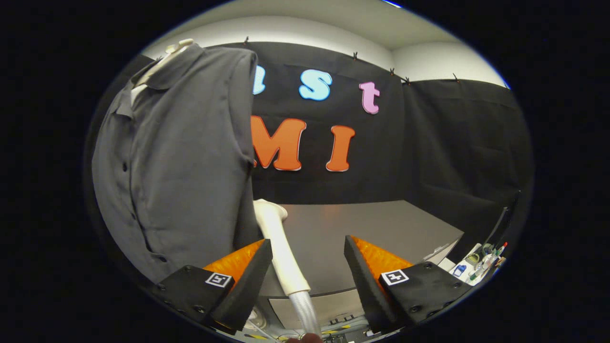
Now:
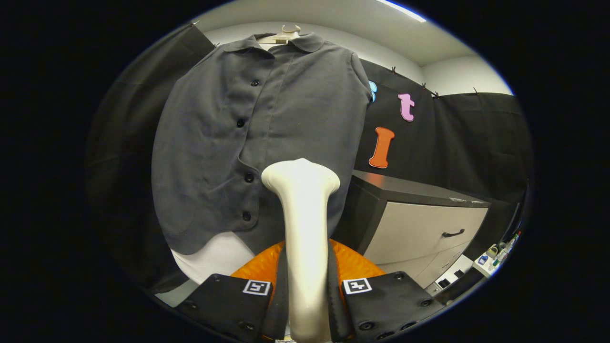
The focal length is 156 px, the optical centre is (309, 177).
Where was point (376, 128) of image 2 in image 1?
[332, 128]
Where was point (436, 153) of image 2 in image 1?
[407, 147]
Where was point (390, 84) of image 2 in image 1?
[350, 72]
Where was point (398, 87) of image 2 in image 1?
[359, 76]
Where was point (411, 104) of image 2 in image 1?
[376, 93]
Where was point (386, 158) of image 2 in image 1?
[346, 159]
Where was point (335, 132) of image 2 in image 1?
[203, 225]
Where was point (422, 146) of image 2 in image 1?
[390, 141]
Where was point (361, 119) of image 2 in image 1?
[228, 206]
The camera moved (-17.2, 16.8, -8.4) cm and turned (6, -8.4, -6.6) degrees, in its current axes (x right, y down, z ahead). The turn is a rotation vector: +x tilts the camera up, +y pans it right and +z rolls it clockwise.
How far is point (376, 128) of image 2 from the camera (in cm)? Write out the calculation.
In image 1: (332, 128)
Lens distortion: too large to triangulate
Estimated depth ≈ 95.1 cm
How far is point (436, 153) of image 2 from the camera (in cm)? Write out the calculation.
In image 1: (407, 147)
Lens distortion: too large to triangulate
Estimated depth ≈ 102.1 cm
